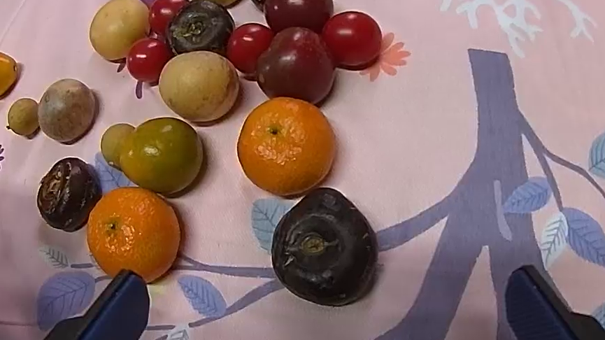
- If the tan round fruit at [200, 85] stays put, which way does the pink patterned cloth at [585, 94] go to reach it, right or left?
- Left.
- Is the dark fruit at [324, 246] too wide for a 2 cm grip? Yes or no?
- Yes.
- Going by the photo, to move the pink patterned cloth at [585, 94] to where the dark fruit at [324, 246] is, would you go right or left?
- Left.
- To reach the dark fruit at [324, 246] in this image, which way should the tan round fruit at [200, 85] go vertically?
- Down.
